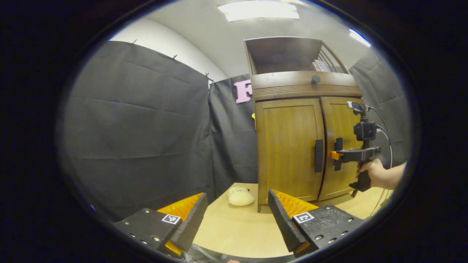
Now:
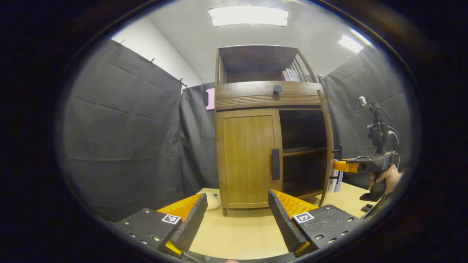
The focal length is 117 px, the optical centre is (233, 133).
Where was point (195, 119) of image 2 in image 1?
[226, 113]
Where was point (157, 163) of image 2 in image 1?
[188, 157]
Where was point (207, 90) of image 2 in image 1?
[236, 84]
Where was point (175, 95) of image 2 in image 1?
[203, 90]
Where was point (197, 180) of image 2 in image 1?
[229, 175]
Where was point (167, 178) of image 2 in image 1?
[198, 173]
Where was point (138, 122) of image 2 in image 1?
[167, 118]
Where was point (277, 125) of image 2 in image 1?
[319, 115]
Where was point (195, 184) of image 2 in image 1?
[226, 179]
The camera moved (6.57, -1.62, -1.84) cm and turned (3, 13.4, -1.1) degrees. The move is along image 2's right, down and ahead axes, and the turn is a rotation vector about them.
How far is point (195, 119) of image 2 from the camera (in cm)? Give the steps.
Match in image 1: (226, 113)
Lens distortion: small
With the camera's turn undone = (226, 113) rotated by (-3, -13.4, 1.1) degrees = (198, 118)
Shift in x = 198 - 195 = 3 px, too small to triangulate
Depth ~ 139.7 cm
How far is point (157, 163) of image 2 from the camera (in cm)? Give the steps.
Match in image 1: (188, 157)
Lens distortion: too large to triangulate
Depth ~ 97.7 cm
